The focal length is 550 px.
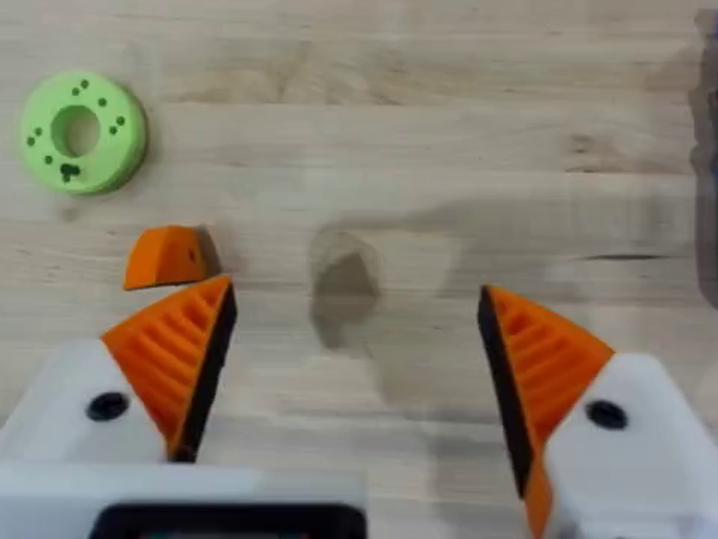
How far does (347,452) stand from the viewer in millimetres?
400

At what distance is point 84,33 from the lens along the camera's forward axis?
0.402 m

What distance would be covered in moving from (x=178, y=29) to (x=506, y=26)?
238mm

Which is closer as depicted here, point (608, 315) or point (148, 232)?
point (148, 232)

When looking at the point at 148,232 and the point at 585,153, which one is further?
the point at 585,153

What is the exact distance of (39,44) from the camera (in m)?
0.404

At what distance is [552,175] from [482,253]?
0.073m

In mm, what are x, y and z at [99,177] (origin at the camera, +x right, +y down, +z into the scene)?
(-185, -66, 383)

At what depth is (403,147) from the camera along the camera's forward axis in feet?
1.287

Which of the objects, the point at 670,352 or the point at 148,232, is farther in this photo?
the point at 670,352

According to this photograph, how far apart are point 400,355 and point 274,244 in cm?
12.2

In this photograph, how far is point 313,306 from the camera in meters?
0.399

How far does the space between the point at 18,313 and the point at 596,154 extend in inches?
17.35

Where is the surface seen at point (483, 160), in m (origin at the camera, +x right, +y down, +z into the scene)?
(0.088, -0.077, 0.390)

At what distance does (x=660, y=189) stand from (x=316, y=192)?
0.785 ft

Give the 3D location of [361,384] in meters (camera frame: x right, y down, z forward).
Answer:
(0.001, 0.083, 0.398)

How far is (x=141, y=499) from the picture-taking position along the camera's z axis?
0.110 m

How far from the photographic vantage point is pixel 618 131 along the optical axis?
0.384 metres

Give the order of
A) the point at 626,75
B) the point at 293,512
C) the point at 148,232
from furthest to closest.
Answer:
the point at 626,75, the point at 148,232, the point at 293,512

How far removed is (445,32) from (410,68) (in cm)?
3.5

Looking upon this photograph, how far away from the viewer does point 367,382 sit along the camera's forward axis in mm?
398

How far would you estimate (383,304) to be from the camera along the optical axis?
1.299ft

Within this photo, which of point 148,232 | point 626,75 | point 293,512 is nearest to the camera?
point 293,512
